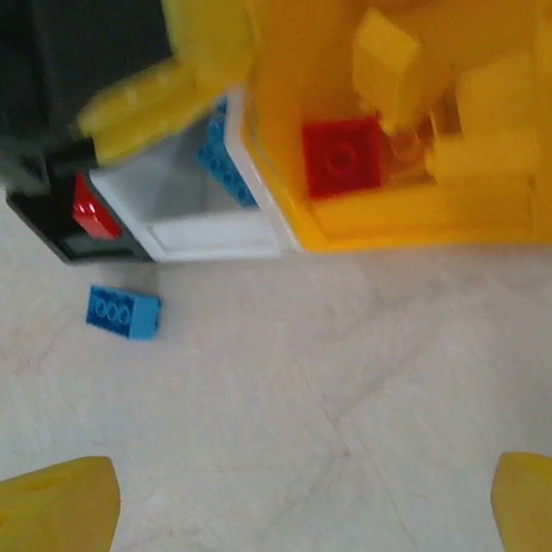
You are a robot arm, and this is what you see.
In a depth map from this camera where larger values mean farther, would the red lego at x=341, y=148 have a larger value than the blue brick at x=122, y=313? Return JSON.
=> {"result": "no"}
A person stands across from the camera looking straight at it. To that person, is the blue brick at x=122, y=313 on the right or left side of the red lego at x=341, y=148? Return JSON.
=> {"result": "right"}
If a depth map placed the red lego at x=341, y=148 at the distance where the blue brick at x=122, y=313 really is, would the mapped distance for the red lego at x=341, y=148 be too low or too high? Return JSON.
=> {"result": "too high"}
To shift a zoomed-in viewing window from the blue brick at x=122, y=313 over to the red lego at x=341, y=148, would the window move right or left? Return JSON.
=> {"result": "right"}
